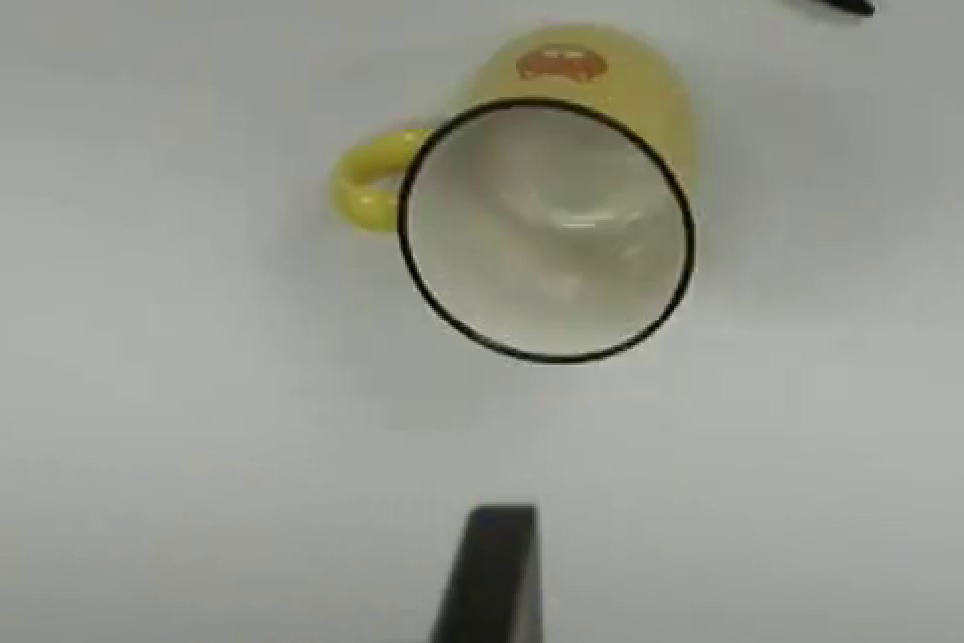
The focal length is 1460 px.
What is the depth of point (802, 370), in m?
0.591
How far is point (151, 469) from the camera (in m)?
0.652
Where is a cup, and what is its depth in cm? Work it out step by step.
Location: (530, 191)
Endpoints: (423, 295), (692, 112)
Apparent size = √((692 - 423)² + (295 - 112)²) = 325 px
True size ≈ 11.2 cm
Depth = focal length × true size / apparent size = 1460 × 11.2 / 325 = 50.3 cm
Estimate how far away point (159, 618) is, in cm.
70.6
